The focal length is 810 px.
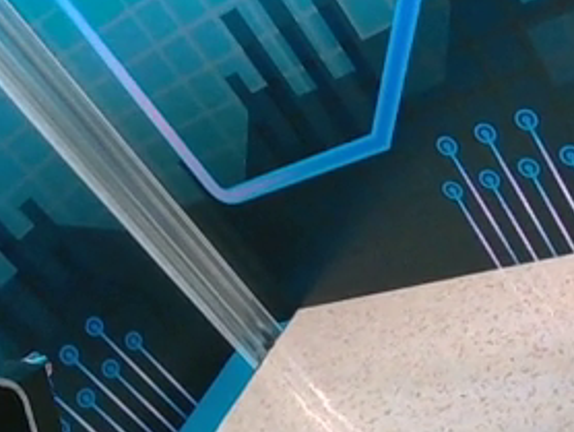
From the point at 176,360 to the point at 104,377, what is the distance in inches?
3.27

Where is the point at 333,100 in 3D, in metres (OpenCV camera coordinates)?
(0.039, -0.094, 0.669)

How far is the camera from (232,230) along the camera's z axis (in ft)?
2.769

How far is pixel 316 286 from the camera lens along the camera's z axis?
0.831 m

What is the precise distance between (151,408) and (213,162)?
0.823 ft

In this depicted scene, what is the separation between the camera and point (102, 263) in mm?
824

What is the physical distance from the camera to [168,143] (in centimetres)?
80.8

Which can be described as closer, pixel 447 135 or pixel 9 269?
pixel 447 135

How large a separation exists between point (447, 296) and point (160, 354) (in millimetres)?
311

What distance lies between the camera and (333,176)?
2.373 ft

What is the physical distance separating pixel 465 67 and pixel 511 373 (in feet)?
0.737

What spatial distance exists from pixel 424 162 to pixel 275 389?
0.852 ft

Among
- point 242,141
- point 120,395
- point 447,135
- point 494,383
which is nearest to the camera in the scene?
point 494,383

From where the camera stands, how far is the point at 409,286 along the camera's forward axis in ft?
2.493

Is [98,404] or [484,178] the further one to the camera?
[98,404]

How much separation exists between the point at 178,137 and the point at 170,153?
29 mm

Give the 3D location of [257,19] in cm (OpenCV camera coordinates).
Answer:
(-2.2, -15.5, 65.8)

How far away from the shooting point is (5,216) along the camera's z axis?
0.773 m

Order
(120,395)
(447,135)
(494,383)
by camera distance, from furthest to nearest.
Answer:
(120,395), (447,135), (494,383)

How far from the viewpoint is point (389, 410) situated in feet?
2.033

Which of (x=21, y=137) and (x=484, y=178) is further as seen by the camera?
(x=21, y=137)

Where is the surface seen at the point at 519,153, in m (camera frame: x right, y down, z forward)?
(0.177, -0.048, 0.604)

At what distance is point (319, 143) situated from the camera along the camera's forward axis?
0.707 metres
